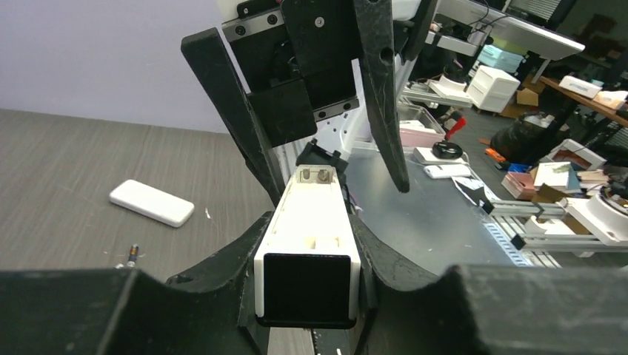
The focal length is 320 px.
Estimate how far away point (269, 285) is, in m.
0.09
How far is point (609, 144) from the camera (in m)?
3.08
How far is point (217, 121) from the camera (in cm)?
79.1
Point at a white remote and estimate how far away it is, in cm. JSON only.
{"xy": [134, 195], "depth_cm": 54.5}
